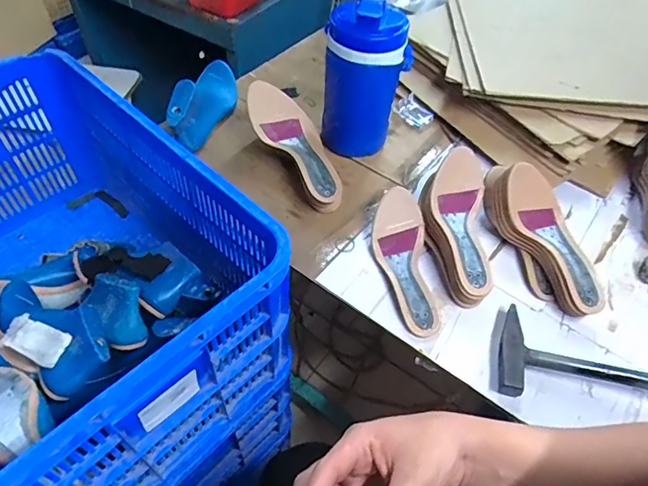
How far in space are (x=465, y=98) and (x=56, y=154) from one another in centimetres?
80.4

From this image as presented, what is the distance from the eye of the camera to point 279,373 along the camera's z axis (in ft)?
2.502

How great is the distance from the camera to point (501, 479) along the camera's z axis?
0.384 m

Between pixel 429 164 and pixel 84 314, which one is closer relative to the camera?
pixel 84 314

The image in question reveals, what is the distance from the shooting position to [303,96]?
97.4 centimetres

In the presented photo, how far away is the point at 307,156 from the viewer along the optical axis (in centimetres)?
77.0

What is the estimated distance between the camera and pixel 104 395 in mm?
423

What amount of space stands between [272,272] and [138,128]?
1.134 feet

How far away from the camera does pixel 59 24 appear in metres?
2.404

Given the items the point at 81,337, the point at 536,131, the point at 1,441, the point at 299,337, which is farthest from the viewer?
the point at 299,337

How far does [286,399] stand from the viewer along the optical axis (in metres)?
0.909

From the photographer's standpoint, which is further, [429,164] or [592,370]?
[429,164]

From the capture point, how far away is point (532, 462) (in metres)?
0.380

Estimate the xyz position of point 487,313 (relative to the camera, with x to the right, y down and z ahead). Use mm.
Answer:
(237, 102, 679)

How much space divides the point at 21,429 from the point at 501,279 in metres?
0.667

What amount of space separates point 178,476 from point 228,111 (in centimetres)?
64.3

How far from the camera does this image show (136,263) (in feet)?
2.294

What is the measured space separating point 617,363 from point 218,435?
0.579 meters

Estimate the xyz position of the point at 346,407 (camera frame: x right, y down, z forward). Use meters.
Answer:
(0.068, 0.496, 1.416)

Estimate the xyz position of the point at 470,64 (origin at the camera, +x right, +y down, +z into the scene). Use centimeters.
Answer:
(28.3, -34.3, 90.4)

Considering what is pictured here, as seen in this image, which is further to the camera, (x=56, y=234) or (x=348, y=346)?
(x=348, y=346)

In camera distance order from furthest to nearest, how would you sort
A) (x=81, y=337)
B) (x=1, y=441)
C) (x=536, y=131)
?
(x=536, y=131)
(x=81, y=337)
(x=1, y=441)

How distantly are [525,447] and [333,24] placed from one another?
62.1 centimetres
